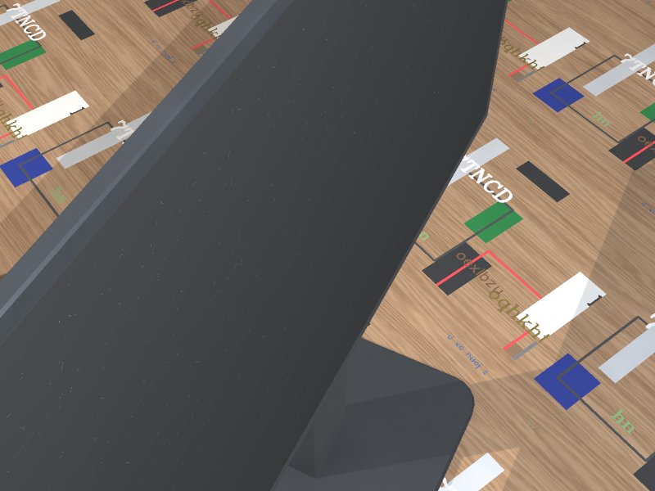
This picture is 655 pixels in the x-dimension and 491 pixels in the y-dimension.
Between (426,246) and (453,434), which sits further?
(426,246)

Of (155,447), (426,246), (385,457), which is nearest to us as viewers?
(155,447)

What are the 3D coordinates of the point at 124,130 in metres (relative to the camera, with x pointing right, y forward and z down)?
(-0.219, 0.993, -0.124)

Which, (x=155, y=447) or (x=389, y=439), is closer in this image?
(x=155, y=447)

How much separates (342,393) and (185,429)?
12.62 inches

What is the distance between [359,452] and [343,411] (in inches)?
1.52

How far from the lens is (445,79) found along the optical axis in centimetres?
61.0

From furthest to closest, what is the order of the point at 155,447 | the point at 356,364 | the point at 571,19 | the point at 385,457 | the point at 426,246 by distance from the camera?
1. the point at 571,19
2. the point at 426,246
3. the point at 356,364
4. the point at 385,457
5. the point at 155,447

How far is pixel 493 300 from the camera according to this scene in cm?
85.2

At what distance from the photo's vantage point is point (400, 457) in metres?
0.74

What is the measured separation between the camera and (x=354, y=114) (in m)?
0.46

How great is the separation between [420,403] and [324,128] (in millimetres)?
402

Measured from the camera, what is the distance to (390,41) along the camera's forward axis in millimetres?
471

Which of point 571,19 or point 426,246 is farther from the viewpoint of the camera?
point 571,19

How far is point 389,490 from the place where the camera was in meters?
0.73

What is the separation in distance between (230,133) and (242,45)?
0.03 m

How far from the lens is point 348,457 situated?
0.74 m

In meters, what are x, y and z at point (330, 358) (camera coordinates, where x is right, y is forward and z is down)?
(0.002, 0.595, 0.073)

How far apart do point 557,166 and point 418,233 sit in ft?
1.01

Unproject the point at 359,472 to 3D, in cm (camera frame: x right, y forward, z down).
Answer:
(2.5, 73.6, 18.2)

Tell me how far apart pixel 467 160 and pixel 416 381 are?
0.28 metres

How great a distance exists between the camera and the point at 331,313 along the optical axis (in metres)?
0.56

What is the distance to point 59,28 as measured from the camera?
1102 millimetres
